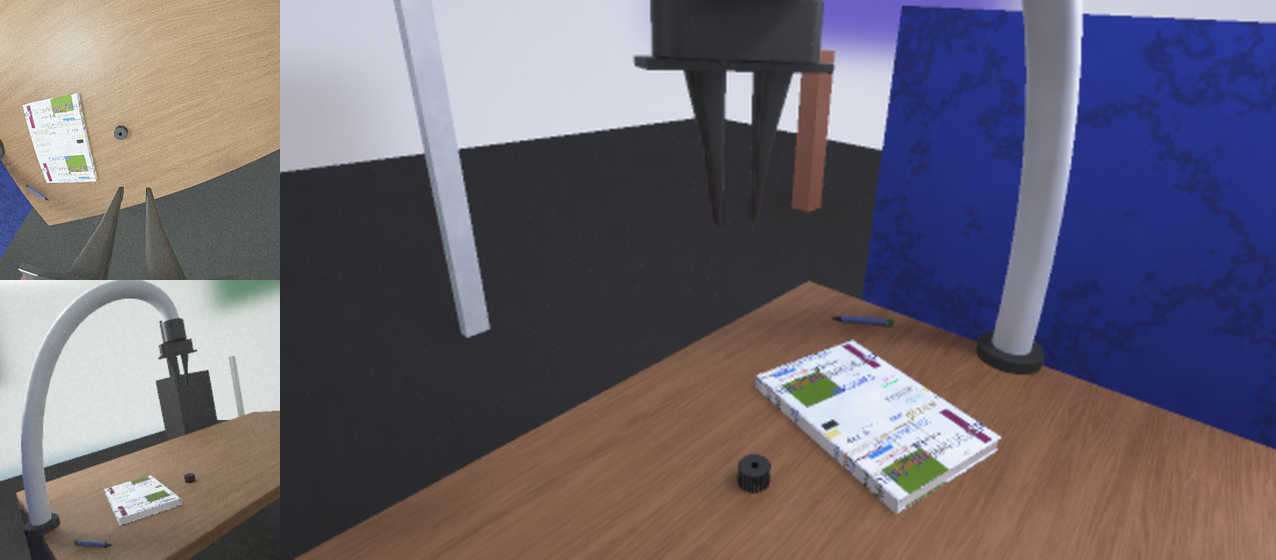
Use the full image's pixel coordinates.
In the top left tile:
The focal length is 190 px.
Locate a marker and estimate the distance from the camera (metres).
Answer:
(36, 192), 0.538 metres

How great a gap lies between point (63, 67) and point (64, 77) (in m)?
0.027

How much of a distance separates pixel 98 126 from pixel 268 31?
51.4 cm

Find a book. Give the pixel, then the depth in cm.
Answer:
(61,139), 45.5 cm

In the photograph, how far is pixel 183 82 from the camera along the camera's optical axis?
1.348ft

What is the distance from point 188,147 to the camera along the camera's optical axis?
18.56 inches

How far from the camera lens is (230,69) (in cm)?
39.2

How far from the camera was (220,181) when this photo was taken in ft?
4.286

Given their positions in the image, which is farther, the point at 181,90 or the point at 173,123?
the point at 173,123

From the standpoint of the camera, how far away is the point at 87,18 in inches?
14.16

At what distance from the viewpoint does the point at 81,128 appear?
1.448 ft

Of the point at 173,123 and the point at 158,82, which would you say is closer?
the point at 158,82

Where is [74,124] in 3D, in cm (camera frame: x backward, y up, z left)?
(-43.9, 3.8, 16.2)

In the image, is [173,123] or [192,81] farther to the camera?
[173,123]

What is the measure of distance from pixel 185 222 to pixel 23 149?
141.1 cm

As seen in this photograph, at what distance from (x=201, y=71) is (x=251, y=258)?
2.551 meters

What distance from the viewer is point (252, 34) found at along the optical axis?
1.158ft

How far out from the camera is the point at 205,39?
370mm

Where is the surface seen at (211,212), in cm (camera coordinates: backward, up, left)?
(-142.9, -62.3, -60.8)

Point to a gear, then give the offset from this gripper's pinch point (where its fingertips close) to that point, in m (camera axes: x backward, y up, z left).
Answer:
(120, 135), offset (-0.278, 0.058, 0.042)
